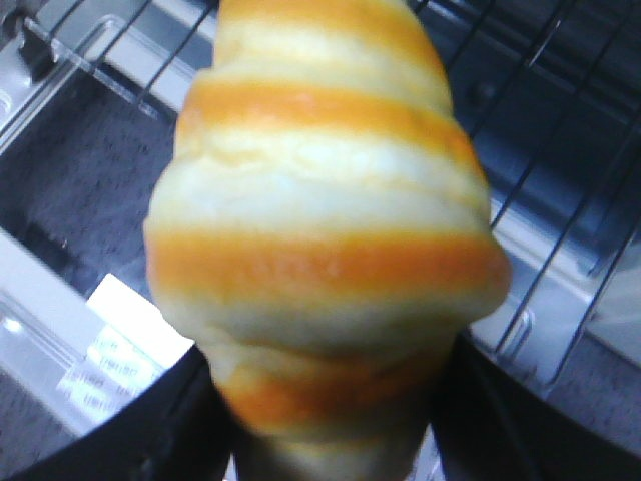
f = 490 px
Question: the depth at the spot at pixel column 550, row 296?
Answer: About 0.210 metres.

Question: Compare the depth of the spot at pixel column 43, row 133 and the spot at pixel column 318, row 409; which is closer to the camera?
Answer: It's the spot at pixel column 318, row 409.

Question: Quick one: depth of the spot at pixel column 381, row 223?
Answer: It's roughly 0.070 metres from the lens.

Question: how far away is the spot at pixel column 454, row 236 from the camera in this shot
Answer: 0.074 metres from the camera.

